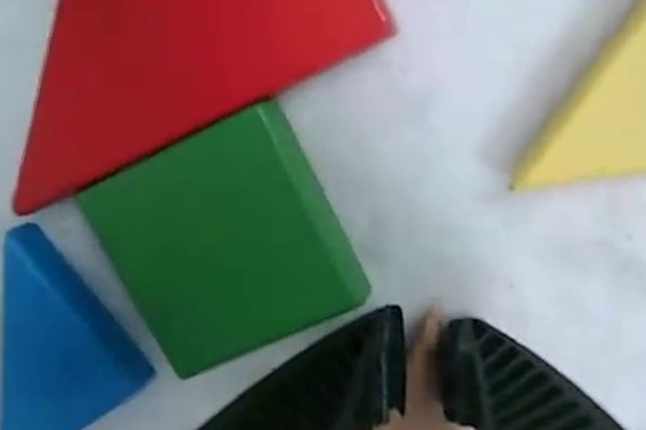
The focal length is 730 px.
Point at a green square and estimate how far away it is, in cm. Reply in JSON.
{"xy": [222, 233], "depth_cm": 11.8}
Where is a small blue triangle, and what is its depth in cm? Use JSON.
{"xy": [71, 365], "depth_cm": 12.6}
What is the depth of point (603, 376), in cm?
12.8
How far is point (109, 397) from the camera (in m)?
0.127
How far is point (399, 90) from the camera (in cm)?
11.8
